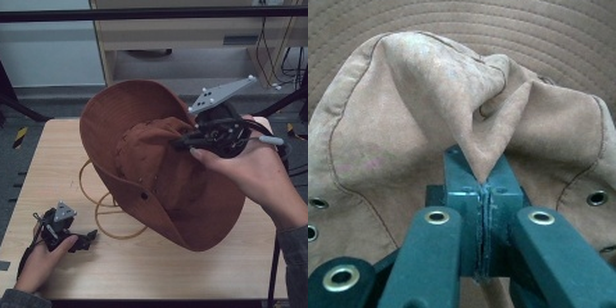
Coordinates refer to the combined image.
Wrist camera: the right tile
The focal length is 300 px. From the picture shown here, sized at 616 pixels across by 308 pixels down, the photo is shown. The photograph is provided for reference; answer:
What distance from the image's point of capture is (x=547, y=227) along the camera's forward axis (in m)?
0.069

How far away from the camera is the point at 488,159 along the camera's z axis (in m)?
0.092

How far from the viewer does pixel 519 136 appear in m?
0.107

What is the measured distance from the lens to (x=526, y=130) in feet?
0.350

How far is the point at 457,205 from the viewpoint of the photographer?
0.268 feet

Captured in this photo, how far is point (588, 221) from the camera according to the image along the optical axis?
121 millimetres

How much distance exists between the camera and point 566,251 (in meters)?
0.061

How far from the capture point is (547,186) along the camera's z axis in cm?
12.2

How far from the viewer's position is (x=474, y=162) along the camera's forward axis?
0.091 metres
